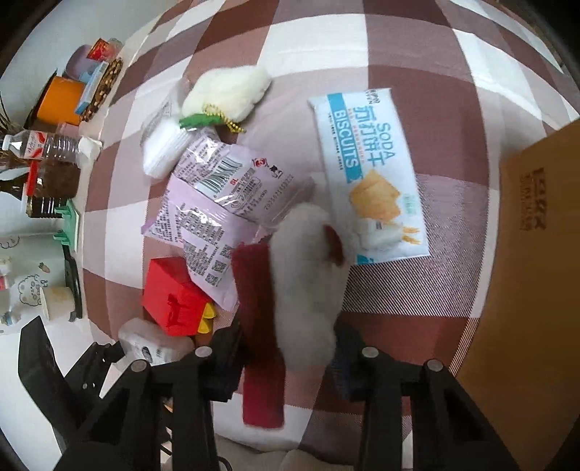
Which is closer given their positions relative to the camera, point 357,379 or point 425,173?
point 357,379

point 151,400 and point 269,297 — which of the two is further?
point 269,297

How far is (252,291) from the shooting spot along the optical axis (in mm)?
93

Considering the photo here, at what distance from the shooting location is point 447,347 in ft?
0.39

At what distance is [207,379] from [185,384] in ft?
0.04

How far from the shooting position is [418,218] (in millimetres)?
125

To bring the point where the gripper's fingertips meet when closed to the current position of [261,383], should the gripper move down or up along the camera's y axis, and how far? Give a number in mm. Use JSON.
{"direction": "down", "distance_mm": 30}

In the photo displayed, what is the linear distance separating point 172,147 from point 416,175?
19.3cm

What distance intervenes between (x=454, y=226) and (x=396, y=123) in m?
0.08

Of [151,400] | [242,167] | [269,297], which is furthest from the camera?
[242,167]

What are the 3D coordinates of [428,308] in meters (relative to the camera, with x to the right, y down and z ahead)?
(0.093, 0.045, 0.126)

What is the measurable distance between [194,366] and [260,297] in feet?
0.13

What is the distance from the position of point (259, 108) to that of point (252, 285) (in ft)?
0.55

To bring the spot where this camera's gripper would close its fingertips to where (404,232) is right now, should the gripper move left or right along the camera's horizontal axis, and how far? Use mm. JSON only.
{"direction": "right", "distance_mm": 71}

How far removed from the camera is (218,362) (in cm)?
7.4

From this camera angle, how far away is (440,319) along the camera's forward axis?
0.12 meters

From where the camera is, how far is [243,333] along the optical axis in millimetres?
93

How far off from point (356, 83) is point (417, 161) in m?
0.08

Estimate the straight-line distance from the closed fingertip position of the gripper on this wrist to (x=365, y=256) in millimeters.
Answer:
57

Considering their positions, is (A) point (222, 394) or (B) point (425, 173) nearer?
(A) point (222, 394)

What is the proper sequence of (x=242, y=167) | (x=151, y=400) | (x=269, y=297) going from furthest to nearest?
(x=242, y=167), (x=269, y=297), (x=151, y=400)

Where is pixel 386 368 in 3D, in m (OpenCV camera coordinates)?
(0.035, 0.046, 0.066)

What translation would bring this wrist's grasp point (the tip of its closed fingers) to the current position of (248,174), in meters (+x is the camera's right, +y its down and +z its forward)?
(-0.028, -0.079, 0.006)

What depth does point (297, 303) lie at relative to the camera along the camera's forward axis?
0.300ft

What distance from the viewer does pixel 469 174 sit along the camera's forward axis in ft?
0.36

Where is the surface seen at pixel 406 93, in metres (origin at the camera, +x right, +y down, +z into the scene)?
(0.086, -0.112, 0.122)

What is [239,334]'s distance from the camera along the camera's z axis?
91 mm
